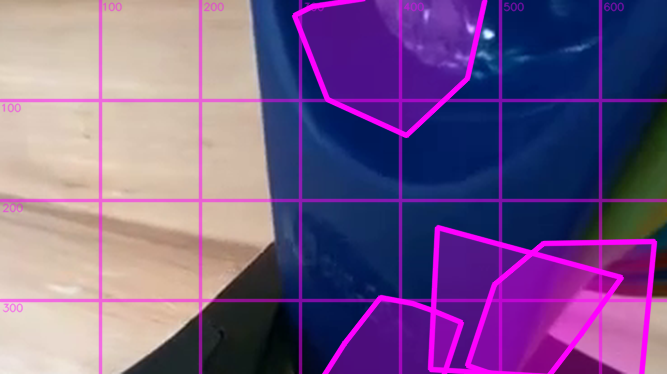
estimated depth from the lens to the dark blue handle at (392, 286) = 0.071 metres
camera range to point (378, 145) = 0.069 metres
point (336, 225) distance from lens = 0.073 metres
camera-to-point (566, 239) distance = 0.060 metres
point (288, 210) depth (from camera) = 0.078 metres
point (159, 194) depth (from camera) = 0.172 metres
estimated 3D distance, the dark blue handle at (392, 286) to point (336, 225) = 0.010 metres
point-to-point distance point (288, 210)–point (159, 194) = 0.105 metres
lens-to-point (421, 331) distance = 0.070 metres
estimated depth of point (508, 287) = 0.063 metres
